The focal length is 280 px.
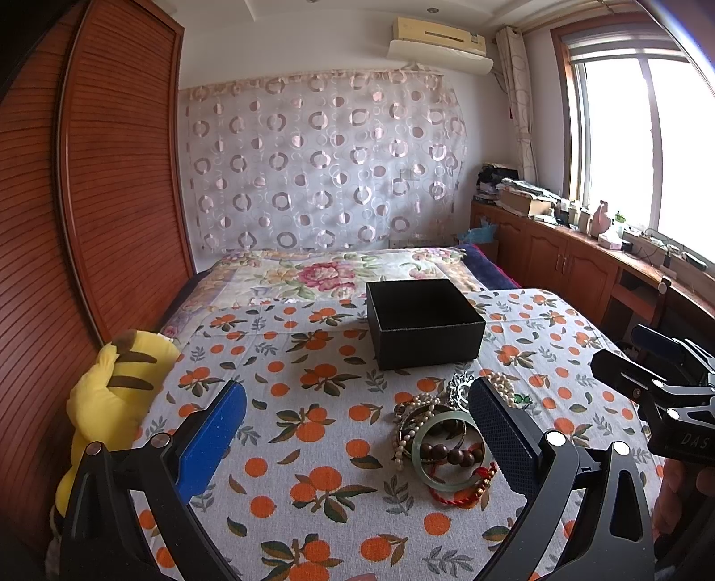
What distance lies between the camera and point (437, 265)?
1345mm

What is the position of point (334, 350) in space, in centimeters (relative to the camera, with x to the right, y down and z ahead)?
(-2.9, 5.9, 35.0)

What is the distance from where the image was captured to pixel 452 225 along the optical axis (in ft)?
7.25

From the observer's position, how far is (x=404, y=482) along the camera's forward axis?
189 millimetres

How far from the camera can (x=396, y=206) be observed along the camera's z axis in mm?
2125

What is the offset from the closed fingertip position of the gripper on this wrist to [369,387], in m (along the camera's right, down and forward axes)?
(0.013, 0.056, 0.160)

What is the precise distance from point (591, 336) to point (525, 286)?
1483 mm

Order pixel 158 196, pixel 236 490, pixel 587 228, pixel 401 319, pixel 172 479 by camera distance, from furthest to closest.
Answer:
1. pixel 587 228
2. pixel 158 196
3. pixel 401 319
4. pixel 236 490
5. pixel 172 479

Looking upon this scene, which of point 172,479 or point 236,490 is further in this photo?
point 236,490

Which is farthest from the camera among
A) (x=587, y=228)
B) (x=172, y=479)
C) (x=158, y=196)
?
(x=587, y=228)

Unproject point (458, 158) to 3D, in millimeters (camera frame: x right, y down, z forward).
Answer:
(847, -1214, 1955)

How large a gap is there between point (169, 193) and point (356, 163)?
4.638 feet

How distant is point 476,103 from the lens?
1.73m

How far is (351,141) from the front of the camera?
1.84 meters

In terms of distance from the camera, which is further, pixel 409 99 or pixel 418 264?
pixel 409 99

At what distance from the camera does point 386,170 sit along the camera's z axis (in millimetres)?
1976

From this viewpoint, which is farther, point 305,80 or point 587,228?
point 305,80

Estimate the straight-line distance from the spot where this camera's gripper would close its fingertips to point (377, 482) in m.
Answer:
0.13

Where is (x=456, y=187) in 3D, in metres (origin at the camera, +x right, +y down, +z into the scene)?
(0.844, -0.989, 2.075)

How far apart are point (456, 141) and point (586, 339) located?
7.041ft

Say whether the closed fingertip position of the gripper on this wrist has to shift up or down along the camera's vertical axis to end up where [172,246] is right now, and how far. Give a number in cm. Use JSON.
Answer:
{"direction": "up", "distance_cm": 29.7}

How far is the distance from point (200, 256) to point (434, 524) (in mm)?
2442

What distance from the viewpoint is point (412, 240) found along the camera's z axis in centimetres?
224.6

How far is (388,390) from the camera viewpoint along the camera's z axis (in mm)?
285

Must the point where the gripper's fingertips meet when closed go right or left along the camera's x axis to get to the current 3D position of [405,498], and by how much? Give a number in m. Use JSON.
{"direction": "right", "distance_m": 0.038}

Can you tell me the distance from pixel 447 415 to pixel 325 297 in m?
0.90

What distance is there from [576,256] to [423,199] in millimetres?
1308
